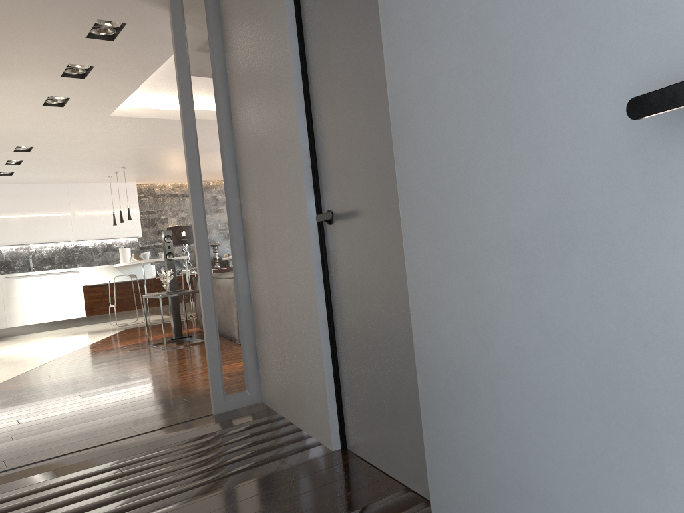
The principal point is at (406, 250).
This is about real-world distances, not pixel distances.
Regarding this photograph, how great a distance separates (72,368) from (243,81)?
3.80 meters

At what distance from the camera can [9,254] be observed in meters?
9.98

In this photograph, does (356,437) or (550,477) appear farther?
(356,437)

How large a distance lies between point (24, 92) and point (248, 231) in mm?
3368

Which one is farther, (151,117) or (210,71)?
(151,117)

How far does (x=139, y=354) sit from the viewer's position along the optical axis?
19.4 ft

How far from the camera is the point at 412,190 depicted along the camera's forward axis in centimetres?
132

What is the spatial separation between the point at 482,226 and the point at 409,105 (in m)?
0.36

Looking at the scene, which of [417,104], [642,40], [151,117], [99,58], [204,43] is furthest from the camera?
[151,117]

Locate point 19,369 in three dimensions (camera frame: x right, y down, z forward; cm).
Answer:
(-375, 115, 569)

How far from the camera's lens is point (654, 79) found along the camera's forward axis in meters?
0.76

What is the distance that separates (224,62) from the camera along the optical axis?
338cm

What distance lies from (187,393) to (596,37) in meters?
3.67

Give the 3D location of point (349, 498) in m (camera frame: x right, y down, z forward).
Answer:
(-0.19, 0.83, 1.96)

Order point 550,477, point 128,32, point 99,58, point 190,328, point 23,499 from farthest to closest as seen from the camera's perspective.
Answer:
point 190,328
point 99,58
point 128,32
point 23,499
point 550,477

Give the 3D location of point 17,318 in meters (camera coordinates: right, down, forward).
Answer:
(-6.26, 1.09, 9.44)

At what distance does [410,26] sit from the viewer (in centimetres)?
126

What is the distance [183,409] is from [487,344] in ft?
9.24

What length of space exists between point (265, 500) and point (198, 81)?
7.60ft

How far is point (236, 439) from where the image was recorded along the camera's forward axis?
2749 millimetres

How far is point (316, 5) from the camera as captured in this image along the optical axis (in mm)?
2286

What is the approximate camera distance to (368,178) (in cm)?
204
